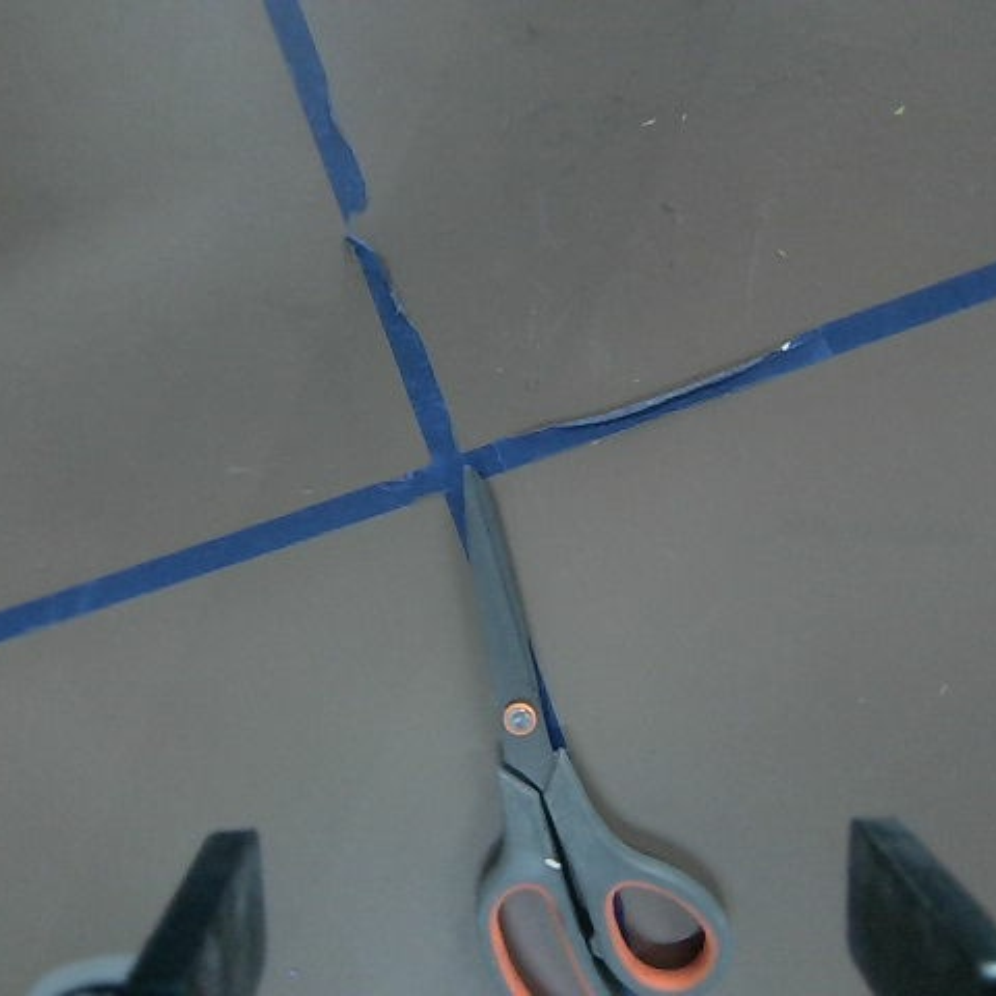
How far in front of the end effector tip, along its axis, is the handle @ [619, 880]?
14.1 cm
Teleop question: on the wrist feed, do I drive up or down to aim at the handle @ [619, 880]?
down
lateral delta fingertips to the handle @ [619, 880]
3.2 cm to the right
